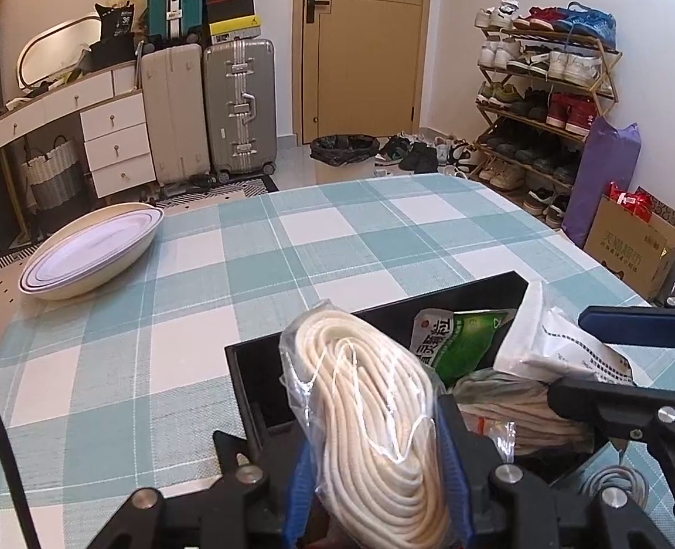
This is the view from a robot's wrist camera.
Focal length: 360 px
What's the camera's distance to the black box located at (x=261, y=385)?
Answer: Around 175 millimetres.
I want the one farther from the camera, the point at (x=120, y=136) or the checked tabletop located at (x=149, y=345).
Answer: The point at (x=120, y=136).
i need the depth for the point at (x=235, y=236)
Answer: Around 401 millimetres.
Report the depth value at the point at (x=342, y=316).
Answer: Around 129 millimetres.
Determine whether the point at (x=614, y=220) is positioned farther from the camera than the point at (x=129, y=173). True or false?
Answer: False.
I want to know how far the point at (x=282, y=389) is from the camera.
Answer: Around 183 millimetres.
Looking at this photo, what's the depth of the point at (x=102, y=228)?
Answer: Around 403 millimetres.
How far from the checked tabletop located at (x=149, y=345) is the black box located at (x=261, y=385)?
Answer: Around 143 millimetres.
